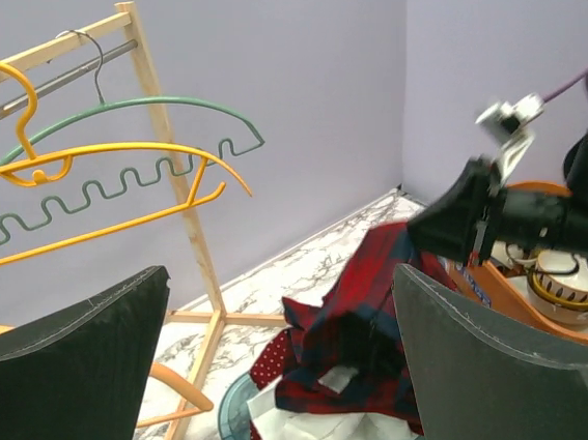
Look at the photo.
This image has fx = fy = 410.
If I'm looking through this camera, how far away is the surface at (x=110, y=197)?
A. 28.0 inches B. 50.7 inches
A. 28.0 inches
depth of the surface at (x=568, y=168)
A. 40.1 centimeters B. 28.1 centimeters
A. 40.1 centimeters
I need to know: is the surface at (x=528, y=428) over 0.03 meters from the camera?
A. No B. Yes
B. Yes
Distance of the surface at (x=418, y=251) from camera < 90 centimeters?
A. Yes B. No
A. Yes
